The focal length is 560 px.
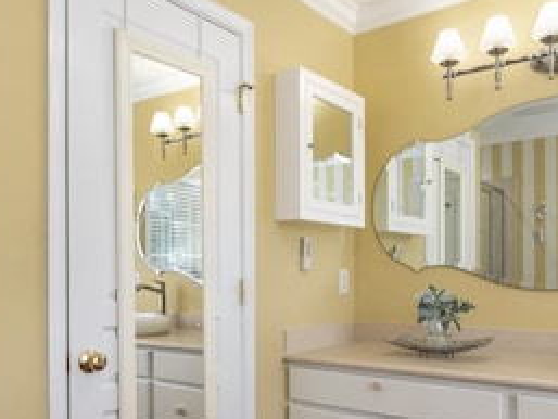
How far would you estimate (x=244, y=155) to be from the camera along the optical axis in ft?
7.36

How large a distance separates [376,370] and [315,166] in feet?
2.95

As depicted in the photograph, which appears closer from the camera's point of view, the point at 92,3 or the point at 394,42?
the point at 92,3

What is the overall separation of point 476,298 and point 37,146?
1884 mm

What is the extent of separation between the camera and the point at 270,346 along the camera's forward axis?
230 centimetres

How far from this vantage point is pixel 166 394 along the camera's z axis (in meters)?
1.85

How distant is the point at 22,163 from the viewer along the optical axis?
1.56 m

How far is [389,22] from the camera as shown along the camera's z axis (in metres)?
2.92

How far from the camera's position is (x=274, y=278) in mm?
2361

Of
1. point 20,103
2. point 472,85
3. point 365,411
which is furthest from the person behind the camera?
point 472,85

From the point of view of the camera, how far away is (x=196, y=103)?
2084mm

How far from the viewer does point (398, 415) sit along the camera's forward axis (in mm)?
2001

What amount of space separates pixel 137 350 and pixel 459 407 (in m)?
1.11

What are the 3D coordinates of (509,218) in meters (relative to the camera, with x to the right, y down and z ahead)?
(1.01, 0.05, 2.44)

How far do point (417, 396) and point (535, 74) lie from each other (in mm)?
1452

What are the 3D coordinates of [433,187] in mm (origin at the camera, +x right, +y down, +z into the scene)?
(736, -86, 2685)

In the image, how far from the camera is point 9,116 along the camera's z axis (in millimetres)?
1546

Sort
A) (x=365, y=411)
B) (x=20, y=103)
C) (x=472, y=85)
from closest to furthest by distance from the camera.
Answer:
(x=20, y=103), (x=365, y=411), (x=472, y=85)

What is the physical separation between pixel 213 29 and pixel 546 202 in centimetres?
152

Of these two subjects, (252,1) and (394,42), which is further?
(394,42)

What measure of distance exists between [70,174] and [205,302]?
667 mm

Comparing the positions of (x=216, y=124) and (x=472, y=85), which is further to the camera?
(x=472, y=85)

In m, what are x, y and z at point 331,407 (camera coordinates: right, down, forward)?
(0.21, 0.82, 2.20)
